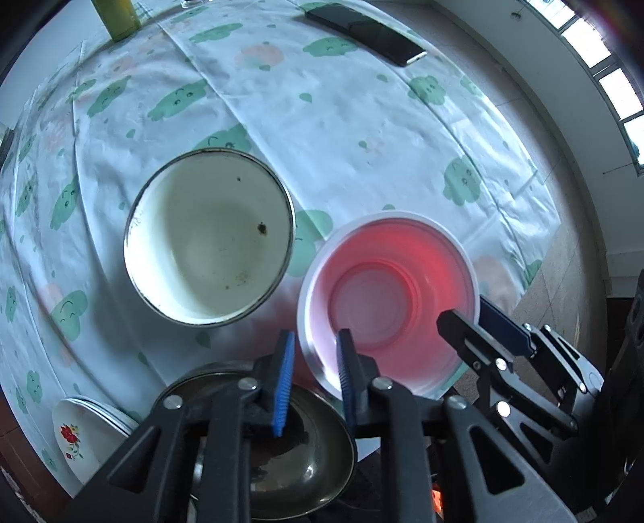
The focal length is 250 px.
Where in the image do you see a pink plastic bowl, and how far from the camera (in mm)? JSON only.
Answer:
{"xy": [386, 290], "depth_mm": 171}

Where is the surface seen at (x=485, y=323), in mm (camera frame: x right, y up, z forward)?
(115, -32, 135)

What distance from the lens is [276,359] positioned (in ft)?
0.318

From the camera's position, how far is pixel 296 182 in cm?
17.7

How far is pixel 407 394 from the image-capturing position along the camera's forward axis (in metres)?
0.071

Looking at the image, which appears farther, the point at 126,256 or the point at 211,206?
the point at 211,206

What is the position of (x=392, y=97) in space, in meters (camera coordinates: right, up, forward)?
(0.078, 0.179, 0.191)

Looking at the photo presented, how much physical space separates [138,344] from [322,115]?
24.7 cm

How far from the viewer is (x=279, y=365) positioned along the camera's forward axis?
0.092 meters

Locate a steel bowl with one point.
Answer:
[305,462]

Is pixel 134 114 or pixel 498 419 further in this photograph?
pixel 134 114

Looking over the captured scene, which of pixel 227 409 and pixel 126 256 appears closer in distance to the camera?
pixel 227 409

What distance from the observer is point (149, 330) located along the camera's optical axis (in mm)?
159

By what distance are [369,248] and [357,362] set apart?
0.081 meters

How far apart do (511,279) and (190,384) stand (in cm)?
28.9

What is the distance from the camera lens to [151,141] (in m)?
0.164

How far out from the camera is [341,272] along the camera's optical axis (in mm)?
162

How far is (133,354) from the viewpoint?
0.509ft

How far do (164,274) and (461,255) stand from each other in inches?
7.60

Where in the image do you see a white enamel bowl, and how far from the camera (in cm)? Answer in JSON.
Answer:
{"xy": [209, 237], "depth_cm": 16.8}
